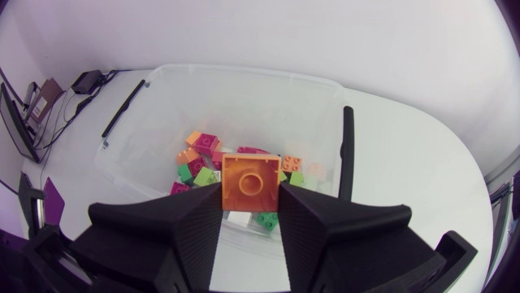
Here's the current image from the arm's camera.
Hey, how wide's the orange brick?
0.033 metres
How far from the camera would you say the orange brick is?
0.102 metres
